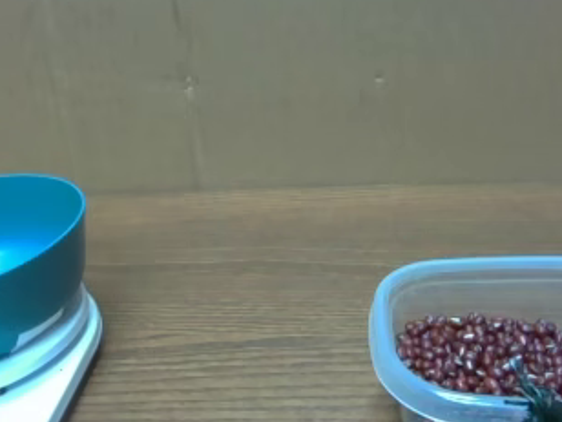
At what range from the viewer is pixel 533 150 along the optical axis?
595 millimetres

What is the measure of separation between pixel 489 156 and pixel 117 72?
0.39 meters

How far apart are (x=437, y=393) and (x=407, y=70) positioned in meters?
0.39

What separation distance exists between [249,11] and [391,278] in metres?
0.34

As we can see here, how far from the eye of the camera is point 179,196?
2.080 ft

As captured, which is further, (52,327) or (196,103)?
(196,103)

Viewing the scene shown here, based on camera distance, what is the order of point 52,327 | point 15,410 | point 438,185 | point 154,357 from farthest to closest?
point 438,185 → point 154,357 → point 52,327 → point 15,410

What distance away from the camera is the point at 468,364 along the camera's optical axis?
30.1 centimetres

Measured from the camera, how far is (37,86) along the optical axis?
2.023ft

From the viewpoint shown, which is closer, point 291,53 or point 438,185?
point 291,53

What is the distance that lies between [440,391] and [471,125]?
15.41 inches

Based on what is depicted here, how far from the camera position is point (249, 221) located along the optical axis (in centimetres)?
56.7

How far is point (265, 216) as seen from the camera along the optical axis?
578 mm

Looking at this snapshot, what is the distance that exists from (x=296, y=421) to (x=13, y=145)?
47.9 centimetres

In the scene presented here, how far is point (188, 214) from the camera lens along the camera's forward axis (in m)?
0.59

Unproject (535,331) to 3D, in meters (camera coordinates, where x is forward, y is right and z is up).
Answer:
(0.323, 0.134, -0.064)

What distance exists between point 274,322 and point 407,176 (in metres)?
0.26

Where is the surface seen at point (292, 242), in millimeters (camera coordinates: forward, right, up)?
(528, 10, -27)

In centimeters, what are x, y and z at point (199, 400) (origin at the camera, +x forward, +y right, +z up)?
(35.6, -5.0, -11.5)

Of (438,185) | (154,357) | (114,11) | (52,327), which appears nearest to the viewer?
(52,327)

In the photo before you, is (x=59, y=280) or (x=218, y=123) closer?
(x=59, y=280)

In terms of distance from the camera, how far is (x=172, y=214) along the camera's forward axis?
597 millimetres

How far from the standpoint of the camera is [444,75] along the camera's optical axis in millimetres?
573
